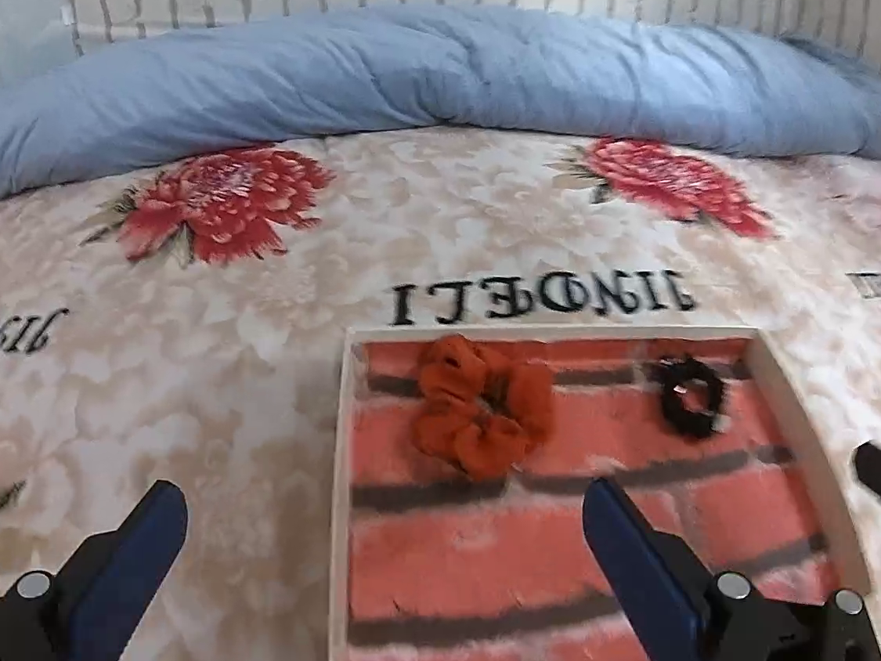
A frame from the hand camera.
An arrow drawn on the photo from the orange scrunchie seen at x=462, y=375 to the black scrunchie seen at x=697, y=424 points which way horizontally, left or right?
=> right
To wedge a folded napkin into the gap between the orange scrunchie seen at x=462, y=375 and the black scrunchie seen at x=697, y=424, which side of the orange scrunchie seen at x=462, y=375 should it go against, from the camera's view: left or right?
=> right
